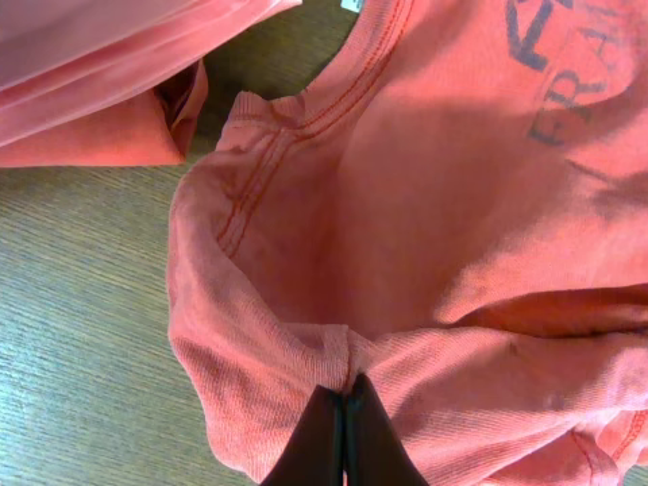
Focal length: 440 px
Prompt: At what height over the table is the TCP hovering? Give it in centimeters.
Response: 11.5

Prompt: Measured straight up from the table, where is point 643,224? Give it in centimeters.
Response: 2.1

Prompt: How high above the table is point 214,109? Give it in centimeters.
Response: 0.0

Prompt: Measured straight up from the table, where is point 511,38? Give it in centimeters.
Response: 1.9

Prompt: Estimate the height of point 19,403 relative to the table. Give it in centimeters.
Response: 0.0

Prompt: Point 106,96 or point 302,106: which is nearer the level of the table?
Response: point 302,106

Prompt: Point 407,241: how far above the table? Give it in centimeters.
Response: 1.8

